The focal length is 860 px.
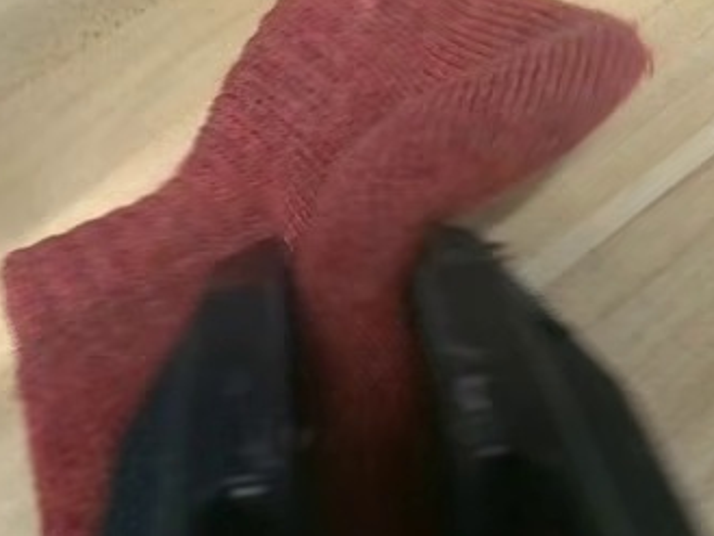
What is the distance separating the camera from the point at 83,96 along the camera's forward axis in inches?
5.93

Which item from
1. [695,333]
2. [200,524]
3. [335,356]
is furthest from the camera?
[695,333]

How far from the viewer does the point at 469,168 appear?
109mm

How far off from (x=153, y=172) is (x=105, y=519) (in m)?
0.086

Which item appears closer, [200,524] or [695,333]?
[200,524]

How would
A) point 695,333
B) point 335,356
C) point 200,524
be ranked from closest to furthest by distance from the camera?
point 200,524 → point 335,356 → point 695,333

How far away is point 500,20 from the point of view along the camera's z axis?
4.80 inches

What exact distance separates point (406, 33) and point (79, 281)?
0.057 metres

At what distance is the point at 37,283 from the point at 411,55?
59 mm

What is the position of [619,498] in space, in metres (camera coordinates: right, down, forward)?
(0.020, 0.018, 0.069)

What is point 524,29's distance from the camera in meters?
0.121

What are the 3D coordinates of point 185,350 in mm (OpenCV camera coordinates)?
(-16, 8, 82)

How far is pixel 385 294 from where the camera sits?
97mm

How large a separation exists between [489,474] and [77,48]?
0.386ft

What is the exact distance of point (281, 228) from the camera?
11.1cm

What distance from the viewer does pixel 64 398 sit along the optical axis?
0.105 m

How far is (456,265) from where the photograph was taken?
89 millimetres

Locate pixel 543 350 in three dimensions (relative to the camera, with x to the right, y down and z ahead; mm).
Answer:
(17, 7, 81)

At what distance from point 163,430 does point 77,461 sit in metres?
0.032

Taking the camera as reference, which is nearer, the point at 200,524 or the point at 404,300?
the point at 200,524

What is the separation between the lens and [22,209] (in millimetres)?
142

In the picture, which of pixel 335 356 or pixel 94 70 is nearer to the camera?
pixel 335 356
